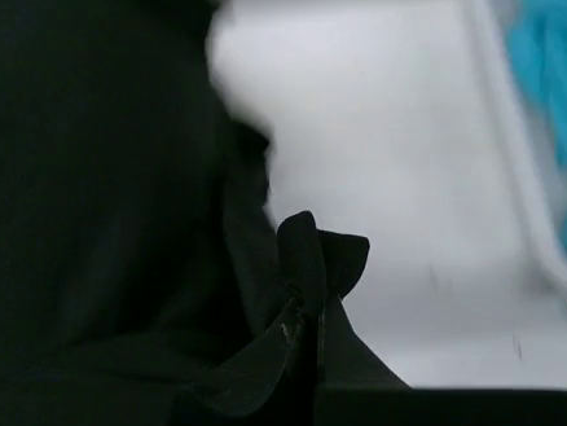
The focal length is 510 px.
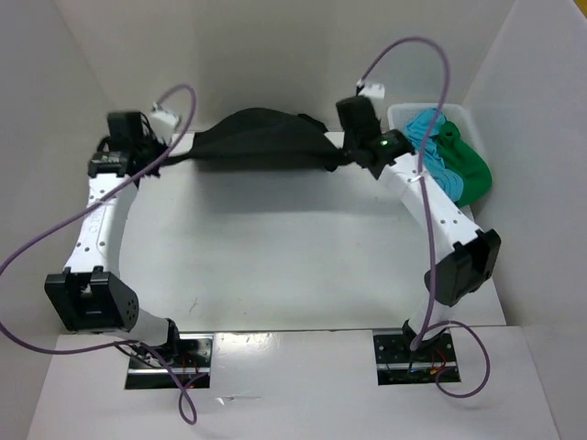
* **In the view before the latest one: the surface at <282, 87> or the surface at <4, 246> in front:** surface at <4, 246>
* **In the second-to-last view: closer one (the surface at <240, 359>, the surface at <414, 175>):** surface at <240, 359>
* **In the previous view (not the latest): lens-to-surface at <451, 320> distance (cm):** 42.8
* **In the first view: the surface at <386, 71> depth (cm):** 48.6
